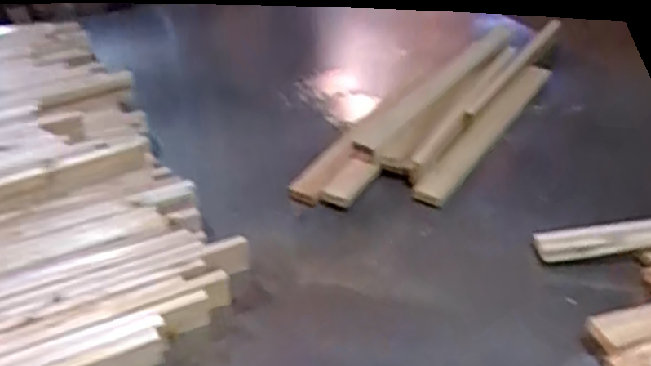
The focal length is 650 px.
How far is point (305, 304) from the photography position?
704mm

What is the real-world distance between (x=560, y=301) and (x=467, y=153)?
0.895 ft

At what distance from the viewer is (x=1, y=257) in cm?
72.8

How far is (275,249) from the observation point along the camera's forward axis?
741 millimetres

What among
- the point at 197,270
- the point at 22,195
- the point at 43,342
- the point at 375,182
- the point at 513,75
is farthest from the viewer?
the point at 513,75

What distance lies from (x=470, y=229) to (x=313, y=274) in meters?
0.195

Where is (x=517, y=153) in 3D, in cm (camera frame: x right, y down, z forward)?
(27.7, -4.3, 93.0)

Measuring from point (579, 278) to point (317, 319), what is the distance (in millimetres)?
306

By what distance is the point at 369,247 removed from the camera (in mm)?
748

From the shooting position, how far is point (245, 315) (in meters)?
0.703

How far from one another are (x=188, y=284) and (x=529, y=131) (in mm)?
584

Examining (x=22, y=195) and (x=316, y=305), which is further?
(x=22, y=195)

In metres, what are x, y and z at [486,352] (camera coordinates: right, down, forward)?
(0.164, 0.172, 0.655)

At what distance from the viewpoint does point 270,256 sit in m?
0.737

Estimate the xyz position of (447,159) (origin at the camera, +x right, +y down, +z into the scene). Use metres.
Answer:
(0.169, -0.032, 0.896)

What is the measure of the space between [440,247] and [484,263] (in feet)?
0.175

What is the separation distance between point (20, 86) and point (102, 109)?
0.133 metres

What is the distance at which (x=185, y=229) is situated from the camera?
74.9 centimetres

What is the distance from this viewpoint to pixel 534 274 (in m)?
0.741

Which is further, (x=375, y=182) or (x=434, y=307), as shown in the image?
(x=375, y=182)

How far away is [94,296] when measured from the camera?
0.664m

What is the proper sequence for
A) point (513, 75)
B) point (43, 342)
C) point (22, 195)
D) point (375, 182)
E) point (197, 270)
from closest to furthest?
point (43, 342)
point (197, 270)
point (22, 195)
point (375, 182)
point (513, 75)
